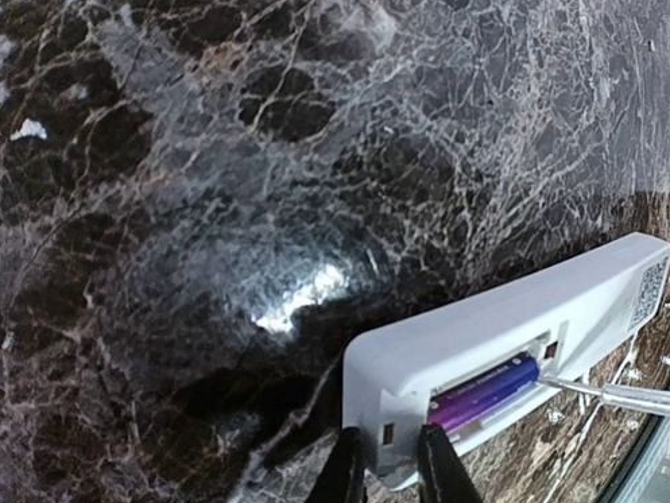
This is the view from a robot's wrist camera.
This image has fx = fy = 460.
If the purple battery at <461, 405> and the QR code at <653, 278> were packed in a box in reverse order from how the photo shows them, which side would the QR code at <653, 278> be on, left or right? Answer: left
If the arm must approach the purple battery at <461, 405> from the side without crossing over the QR code at <653, 278> in the image, should it come from the right or left? Answer: left
Which would a tape measure from the camera show a smaller reading for, the purple battery at <461, 405> or the QR code at <653, 278>? Answer: the purple battery
If a second camera were placed far out along the first camera's view direction, facing back at it, which object would it see as more distant, the QR code at <653, 278> or the purple battery at <461, 405>? Answer: the purple battery
